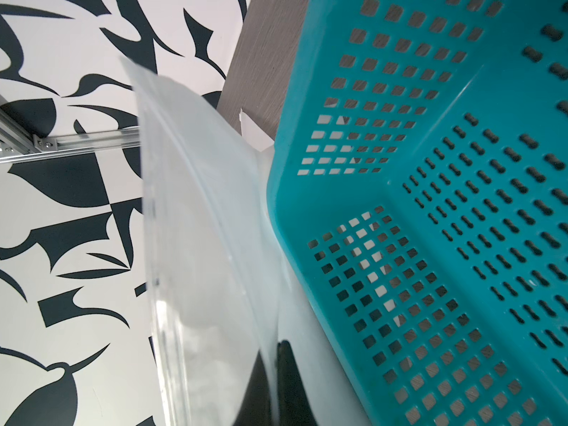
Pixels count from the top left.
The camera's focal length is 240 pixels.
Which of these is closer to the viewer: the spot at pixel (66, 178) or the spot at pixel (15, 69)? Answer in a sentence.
That's the spot at pixel (15, 69).
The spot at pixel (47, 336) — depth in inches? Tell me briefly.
Around 20.2 inches.
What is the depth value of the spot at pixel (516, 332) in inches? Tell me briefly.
Depth: 6.2 inches.
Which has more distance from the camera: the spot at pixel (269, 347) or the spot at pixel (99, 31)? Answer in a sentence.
I'd go with the spot at pixel (99, 31).
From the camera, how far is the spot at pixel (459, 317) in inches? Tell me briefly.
Around 6.8 inches.
